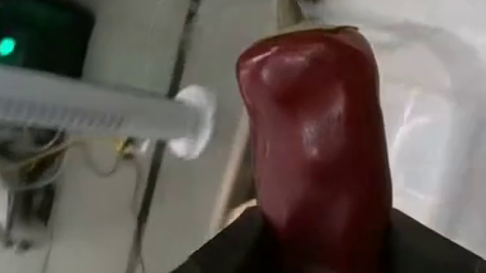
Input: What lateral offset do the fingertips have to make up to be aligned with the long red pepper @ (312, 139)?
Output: It's 0.4cm left.
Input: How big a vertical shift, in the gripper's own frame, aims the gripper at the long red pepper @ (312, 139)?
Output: Jog 2.9cm up.
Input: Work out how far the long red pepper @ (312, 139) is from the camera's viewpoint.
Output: Somewhere near 8.8cm.
